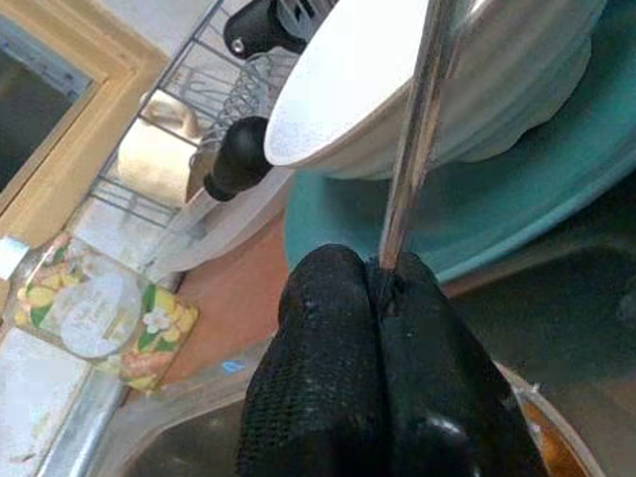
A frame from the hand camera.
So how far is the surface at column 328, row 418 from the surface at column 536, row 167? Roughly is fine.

It comes to 15cm.

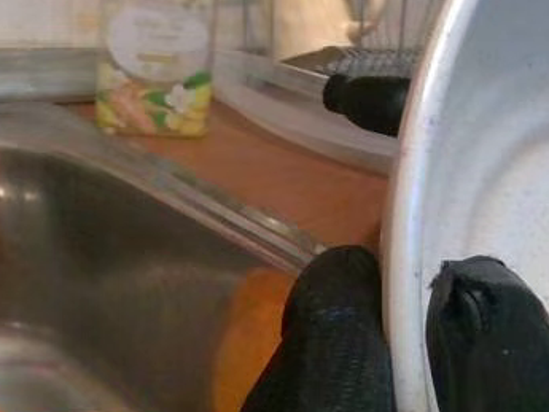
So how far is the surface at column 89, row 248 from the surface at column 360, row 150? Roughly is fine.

It comes to 18cm.

